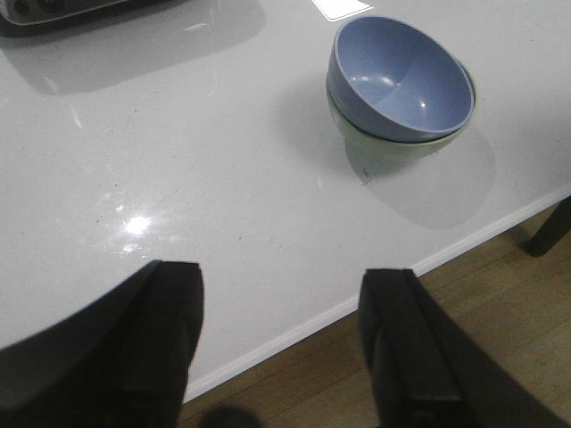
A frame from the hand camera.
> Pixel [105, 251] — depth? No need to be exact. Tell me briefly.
Pixel [105, 251] sits about 37 centimeters away.
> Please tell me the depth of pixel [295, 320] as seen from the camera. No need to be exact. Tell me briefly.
Its depth is about 34 centimeters.
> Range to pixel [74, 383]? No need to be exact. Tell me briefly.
Its depth is about 7 centimeters.
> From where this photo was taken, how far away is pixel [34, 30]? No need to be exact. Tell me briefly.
Roughly 48 centimeters from the viewpoint.
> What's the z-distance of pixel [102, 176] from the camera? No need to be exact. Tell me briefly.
Estimated at 41 centimeters.
